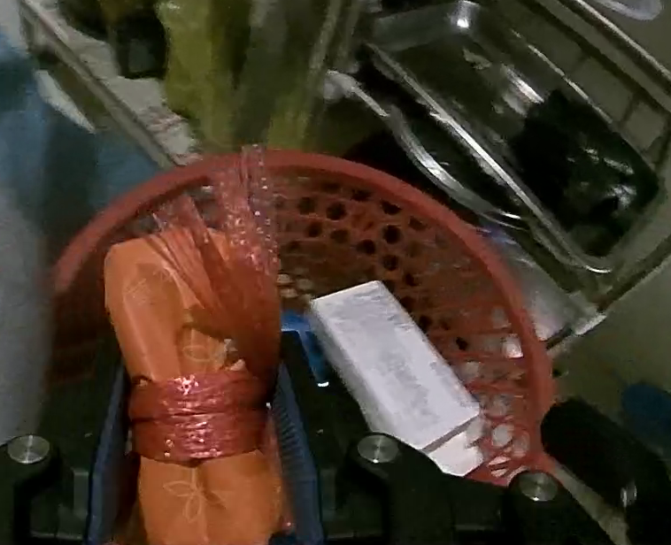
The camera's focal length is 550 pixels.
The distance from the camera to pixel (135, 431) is 3.8 inches.
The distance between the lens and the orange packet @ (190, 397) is 3.8 inches.
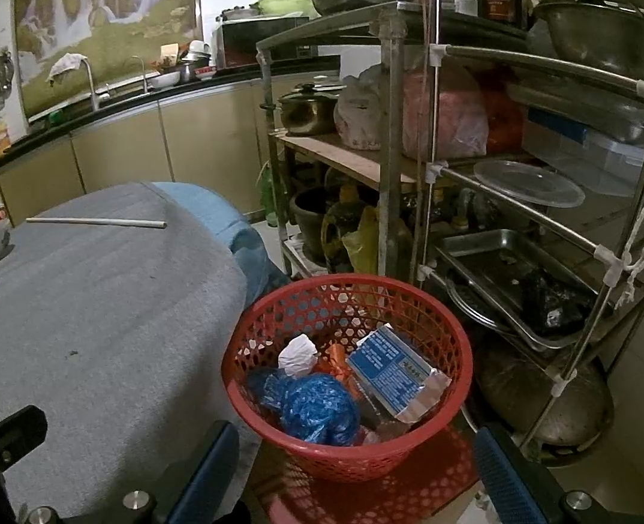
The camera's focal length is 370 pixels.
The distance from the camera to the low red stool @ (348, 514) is 12.3 inches.
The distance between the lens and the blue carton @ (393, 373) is 12.9 inches.
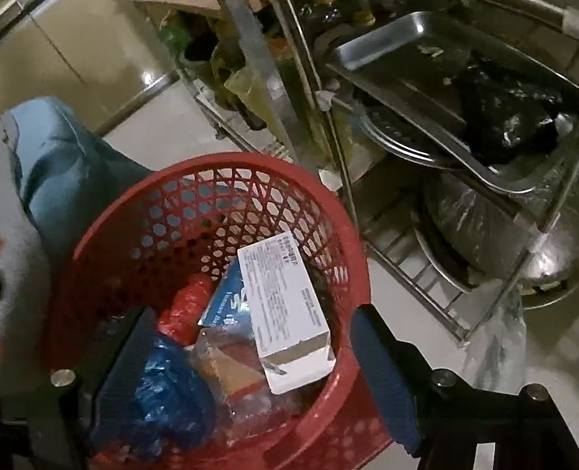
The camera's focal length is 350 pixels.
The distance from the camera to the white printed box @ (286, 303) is 8.8 inches.
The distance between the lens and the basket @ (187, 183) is 11.0 inches.
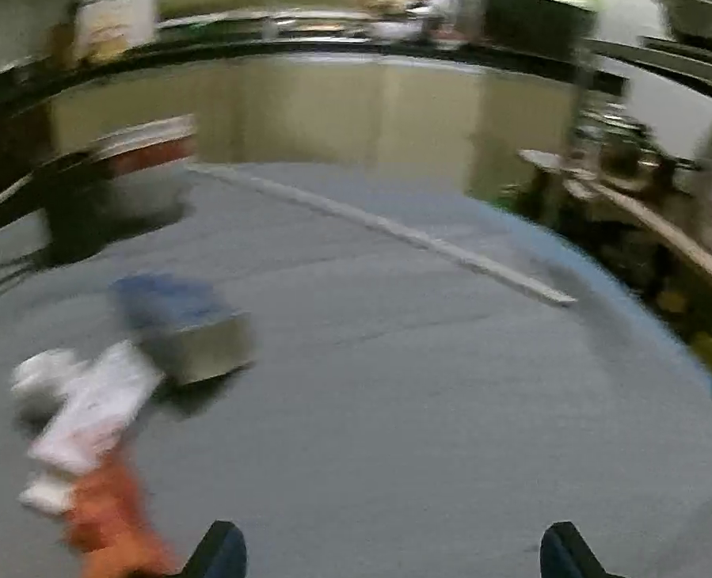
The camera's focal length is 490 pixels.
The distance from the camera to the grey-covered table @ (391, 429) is 10.6 inches.
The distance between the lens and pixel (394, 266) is 17.4 inches.
